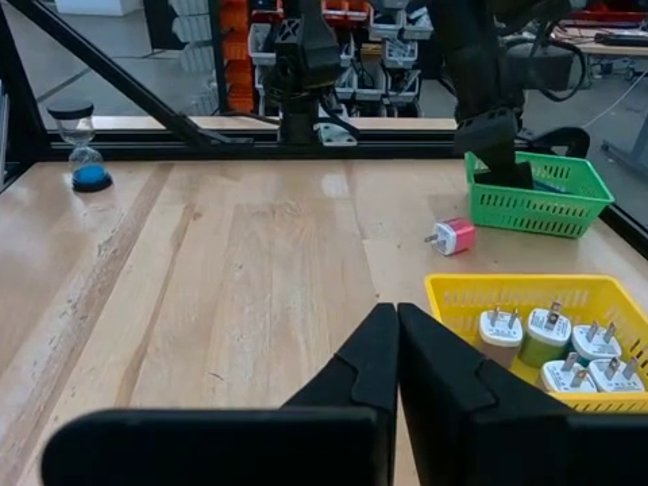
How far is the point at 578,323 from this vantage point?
33.3 cm

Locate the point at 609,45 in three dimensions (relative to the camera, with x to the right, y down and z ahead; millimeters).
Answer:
(1404, -973, 2053)

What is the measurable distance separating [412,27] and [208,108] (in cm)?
126.6

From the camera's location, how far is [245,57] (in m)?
2.460

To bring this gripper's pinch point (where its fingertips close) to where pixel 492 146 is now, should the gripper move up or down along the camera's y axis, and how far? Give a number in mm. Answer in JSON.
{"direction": "up", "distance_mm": 119}

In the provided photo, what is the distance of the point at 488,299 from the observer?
1.088 feet

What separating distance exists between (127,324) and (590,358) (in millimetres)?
349

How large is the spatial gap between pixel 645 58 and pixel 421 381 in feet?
8.949

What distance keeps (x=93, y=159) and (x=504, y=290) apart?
49.5 centimetres

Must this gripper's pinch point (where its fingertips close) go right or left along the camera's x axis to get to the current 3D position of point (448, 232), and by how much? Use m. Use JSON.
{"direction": "right", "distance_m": 0.108}

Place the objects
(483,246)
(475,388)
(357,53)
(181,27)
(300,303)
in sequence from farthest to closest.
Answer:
(181,27) → (357,53) → (483,246) → (300,303) → (475,388)

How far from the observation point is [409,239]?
0.470 meters

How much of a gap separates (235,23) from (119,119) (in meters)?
1.921

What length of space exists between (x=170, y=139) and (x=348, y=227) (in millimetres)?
321

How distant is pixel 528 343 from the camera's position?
0.311 m

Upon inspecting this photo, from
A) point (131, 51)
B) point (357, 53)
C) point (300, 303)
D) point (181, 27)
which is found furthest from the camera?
point (131, 51)

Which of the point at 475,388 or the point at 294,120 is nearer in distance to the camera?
the point at 475,388

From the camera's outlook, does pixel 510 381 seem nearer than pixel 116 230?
Yes

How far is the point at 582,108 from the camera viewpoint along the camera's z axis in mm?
3463

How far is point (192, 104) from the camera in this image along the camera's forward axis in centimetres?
271.9

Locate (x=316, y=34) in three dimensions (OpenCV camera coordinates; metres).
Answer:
(-0.008, -0.262, 0.552)

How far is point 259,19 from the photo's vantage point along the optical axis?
214.3cm

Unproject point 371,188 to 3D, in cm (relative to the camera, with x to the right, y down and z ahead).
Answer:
(6.3, -7.1, 56.9)

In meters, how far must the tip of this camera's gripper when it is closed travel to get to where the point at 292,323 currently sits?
0.266

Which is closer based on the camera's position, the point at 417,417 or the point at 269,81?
the point at 417,417

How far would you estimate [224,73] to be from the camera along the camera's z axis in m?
2.537

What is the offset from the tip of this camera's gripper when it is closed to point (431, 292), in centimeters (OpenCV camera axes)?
(6.1, 1.7, 20.8)
